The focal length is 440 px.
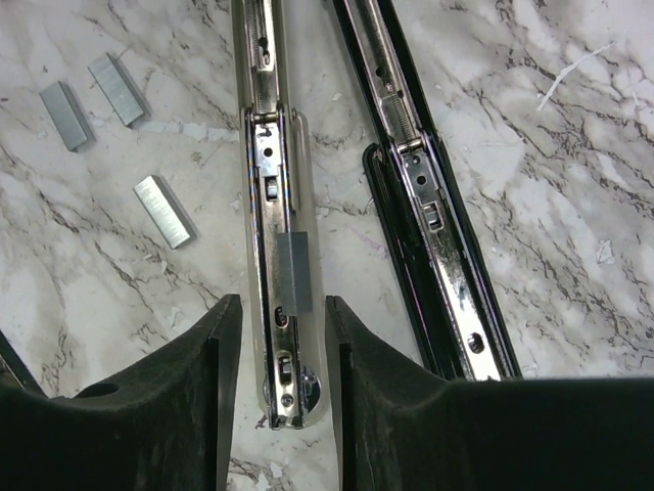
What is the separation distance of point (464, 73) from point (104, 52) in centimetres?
17.7

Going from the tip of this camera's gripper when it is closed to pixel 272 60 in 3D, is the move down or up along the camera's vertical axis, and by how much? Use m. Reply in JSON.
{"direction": "up", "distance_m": 0.098}

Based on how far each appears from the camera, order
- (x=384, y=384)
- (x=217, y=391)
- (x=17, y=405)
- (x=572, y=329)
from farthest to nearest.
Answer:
(x=572, y=329) > (x=217, y=391) > (x=384, y=384) > (x=17, y=405)

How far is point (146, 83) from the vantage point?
217 mm

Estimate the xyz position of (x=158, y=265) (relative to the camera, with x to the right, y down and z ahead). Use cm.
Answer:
(-8.7, 1.0, 22.3)

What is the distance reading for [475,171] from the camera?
0.21 metres

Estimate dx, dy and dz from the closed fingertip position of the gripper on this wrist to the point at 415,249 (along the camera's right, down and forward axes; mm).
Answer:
(52, -18, 44)

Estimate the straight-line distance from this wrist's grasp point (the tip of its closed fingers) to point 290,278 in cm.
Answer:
4.0

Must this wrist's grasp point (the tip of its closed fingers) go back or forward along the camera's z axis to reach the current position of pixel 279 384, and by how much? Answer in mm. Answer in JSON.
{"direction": "forward", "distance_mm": 40}

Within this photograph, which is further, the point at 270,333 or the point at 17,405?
the point at 270,333

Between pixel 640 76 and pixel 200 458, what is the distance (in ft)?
0.77

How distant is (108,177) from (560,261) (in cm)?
22.5

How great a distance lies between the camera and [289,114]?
0.19m

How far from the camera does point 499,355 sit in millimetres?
191

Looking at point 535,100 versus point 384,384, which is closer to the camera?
point 384,384

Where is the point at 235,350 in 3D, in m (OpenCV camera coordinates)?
(-0.030, 0.034, 0.143)

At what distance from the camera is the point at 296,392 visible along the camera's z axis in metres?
0.19

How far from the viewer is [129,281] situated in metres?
0.22

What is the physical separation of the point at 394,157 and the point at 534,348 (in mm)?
114

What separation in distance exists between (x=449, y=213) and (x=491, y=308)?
47mm

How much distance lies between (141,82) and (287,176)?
3.80 inches

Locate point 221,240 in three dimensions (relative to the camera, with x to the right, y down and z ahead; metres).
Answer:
(-0.053, -0.002, 0.220)

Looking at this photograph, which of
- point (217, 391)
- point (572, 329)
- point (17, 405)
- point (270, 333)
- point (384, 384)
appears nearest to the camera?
point (17, 405)

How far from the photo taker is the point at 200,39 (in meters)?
0.21

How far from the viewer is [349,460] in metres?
0.10

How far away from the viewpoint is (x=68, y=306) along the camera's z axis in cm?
22.8

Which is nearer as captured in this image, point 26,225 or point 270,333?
point 270,333
